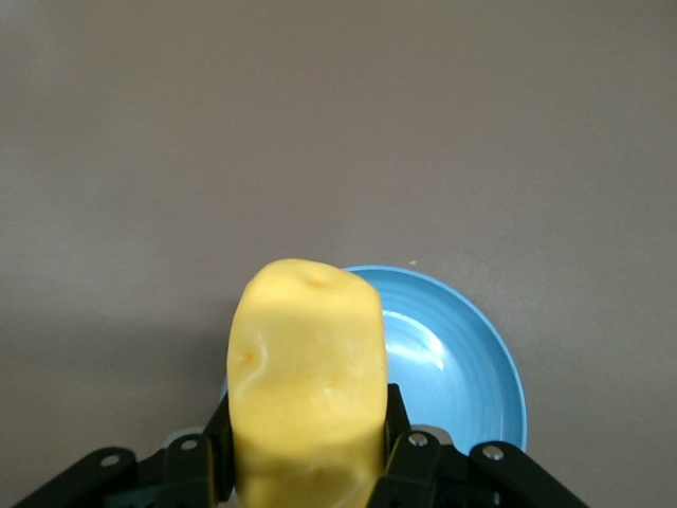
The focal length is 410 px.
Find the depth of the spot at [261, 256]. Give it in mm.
305
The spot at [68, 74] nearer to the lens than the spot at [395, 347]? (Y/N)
N
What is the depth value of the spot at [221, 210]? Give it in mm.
313
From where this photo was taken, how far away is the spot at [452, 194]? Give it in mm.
311
